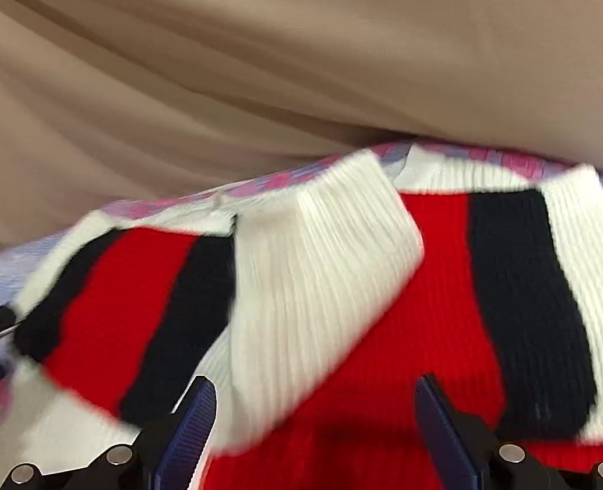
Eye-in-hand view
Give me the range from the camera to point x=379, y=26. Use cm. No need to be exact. 22
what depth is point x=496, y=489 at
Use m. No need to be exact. 0.06
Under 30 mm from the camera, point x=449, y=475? no
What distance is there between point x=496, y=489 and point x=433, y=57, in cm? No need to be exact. 27
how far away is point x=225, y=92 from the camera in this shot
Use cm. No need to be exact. 34
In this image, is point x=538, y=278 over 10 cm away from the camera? yes
